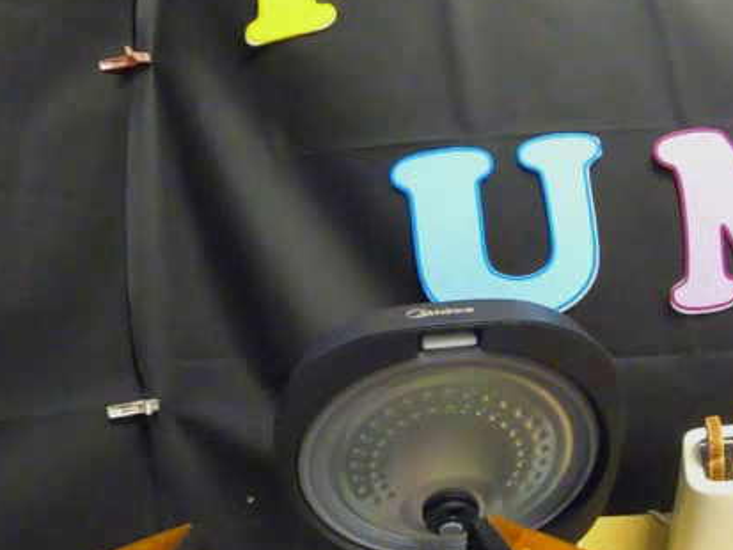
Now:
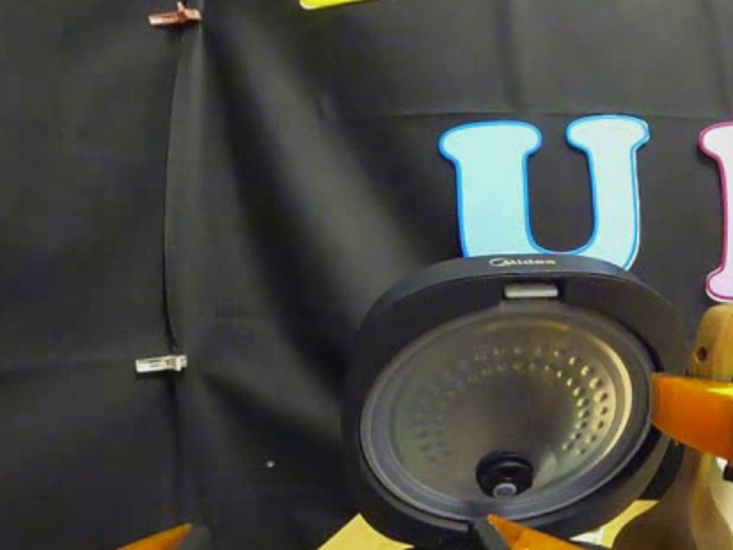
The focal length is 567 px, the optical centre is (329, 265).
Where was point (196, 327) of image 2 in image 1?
[165, 371]
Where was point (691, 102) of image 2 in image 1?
[643, 112]
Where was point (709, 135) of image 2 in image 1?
[663, 145]
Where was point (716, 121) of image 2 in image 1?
[670, 130]
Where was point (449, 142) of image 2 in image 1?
[401, 173]
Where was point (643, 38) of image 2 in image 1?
[590, 51]
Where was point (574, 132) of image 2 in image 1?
[525, 153]
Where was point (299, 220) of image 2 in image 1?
[257, 259]
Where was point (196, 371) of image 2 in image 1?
[168, 414]
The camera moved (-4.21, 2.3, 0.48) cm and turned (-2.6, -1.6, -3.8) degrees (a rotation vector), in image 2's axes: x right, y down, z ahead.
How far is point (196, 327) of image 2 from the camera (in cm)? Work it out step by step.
In image 1: (165, 371)
Lens distortion: too large to triangulate
Estimated depth ~ 100.8 cm
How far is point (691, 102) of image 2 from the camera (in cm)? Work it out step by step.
In image 1: (643, 112)
Lens distortion: too large to triangulate
Estimated depth ~ 73.6 cm
